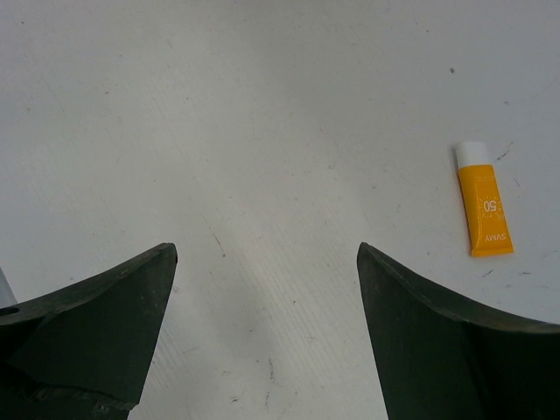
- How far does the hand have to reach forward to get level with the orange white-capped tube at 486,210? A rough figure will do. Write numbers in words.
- thirteen centimetres
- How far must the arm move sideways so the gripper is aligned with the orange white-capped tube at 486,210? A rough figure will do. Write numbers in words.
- right: twenty-one centimetres
